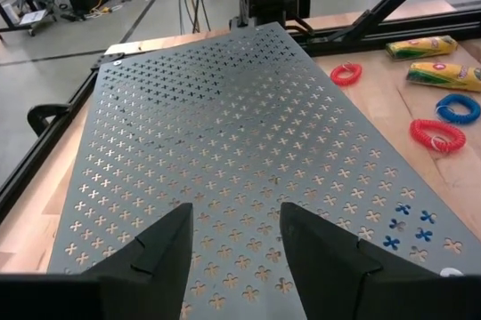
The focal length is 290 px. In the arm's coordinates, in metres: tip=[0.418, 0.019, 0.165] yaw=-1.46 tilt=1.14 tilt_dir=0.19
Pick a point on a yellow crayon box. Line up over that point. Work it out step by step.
Yellow crayon box: at (432, 74)
Going straight down, the gripper lands at: (249, 265)
Offset right in the picture: about 0.279 m
Offset up in the picture: about 0.308 m
Picture right, in the arm's axes = (cos(yaw), sin(yaw)) = (cos(-1.46), sin(-1.46)) = (0.111, -0.994)
Picture up, in the arm's axes = (-sin(yaw), cos(yaw)) = (0.994, 0.111)
Move = offset right * picture right + offset up * picture up = 0.279 * (0.111, -0.994) + 0.308 * (0.994, 0.111) = (0.337, -0.243) m
Target = tip + move = (0.418, 0.019) + (0.337, -0.243) = (0.755, -0.224) m
Length of the move = sqrt(0.337^2 + (-0.243)^2) = 0.415 m
Lined up already (within 0.02 m)? 0.415 >= 0.02, so no
